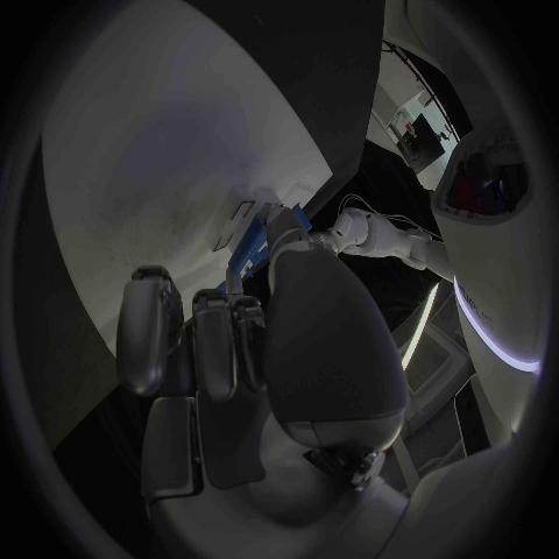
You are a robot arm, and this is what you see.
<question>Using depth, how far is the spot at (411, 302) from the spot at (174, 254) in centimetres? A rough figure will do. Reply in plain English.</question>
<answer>About 159 centimetres, straight-line.</answer>
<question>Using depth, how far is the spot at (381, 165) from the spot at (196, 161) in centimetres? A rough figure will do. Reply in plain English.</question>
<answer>About 145 centimetres, straight-line.</answer>
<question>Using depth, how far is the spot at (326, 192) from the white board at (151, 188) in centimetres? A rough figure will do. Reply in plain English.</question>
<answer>About 46 centimetres, straight-line.</answer>
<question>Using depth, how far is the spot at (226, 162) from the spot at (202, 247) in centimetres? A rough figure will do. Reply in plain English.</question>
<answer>About 8 centimetres, straight-line.</answer>
